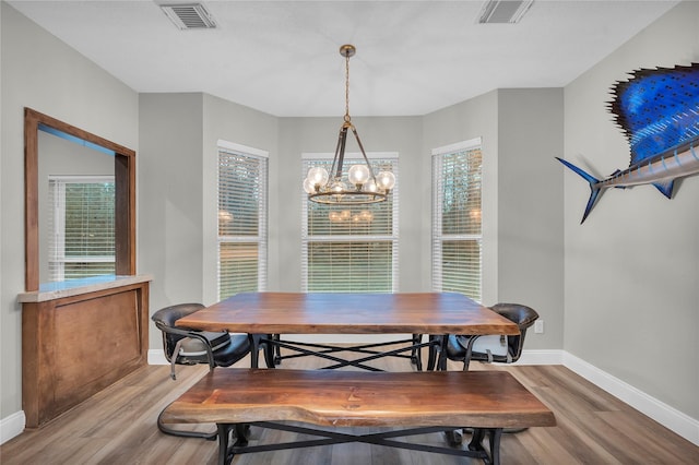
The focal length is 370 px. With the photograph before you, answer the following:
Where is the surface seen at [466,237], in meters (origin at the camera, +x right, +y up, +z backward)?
(1.27, -0.05, -4.01)

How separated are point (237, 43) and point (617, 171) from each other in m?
3.06

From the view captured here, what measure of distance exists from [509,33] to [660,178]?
1414mm

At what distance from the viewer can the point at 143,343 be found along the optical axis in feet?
11.8

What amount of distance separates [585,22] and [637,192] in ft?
4.18

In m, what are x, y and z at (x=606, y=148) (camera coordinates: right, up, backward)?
(2.12, 0.69, -3.05)

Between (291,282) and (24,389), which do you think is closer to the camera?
(24,389)

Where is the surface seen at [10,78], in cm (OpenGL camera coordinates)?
(-216, 98, -236)

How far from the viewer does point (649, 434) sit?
235 centimetres

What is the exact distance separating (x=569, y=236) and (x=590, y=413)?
1.61 meters

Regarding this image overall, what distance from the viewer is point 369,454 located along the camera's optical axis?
2182 mm

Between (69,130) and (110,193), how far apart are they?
2.10m

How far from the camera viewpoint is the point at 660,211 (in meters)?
2.54

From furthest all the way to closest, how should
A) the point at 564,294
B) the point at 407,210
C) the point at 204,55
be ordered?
the point at 407,210
the point at 564,294
the point at 204,55

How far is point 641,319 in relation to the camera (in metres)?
2.71

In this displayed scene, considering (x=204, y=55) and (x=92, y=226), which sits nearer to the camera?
(x=204, y=55)

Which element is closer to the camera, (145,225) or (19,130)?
(19,130)

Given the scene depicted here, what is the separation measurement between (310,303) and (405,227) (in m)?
2.08

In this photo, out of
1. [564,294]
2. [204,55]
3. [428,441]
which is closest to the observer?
[428,441]

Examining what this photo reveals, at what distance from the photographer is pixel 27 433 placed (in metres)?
2.37

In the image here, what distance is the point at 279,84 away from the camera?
11.7 feet

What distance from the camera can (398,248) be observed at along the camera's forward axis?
4414 mm

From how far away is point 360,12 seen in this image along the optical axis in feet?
8.02
